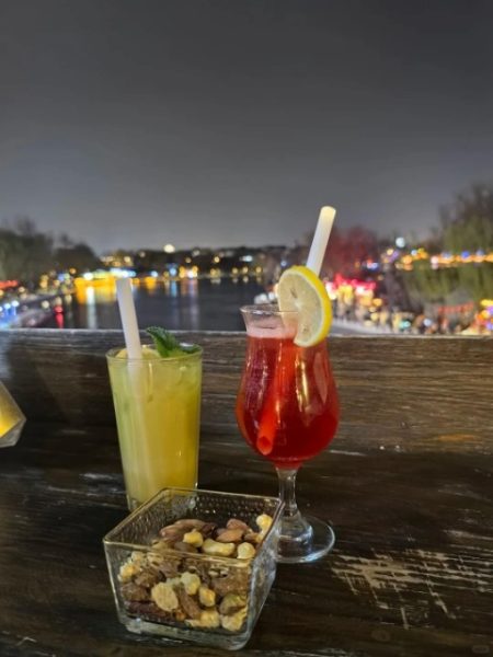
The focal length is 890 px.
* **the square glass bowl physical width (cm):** 10.0
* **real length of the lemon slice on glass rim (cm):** 5.9
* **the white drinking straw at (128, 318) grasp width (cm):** 1.2
